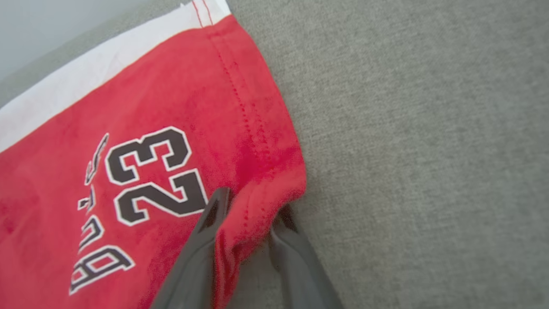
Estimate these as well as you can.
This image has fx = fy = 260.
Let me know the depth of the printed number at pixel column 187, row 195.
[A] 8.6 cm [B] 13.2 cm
[A] 8.6 cm
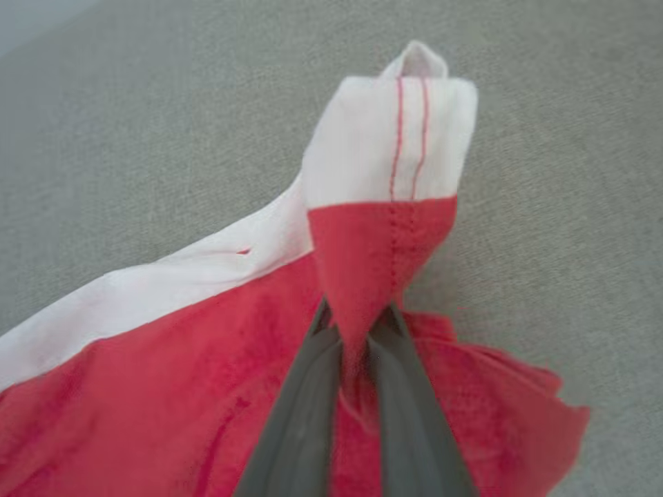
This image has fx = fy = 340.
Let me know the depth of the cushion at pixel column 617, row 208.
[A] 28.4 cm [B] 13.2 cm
[B] 13.2 cm
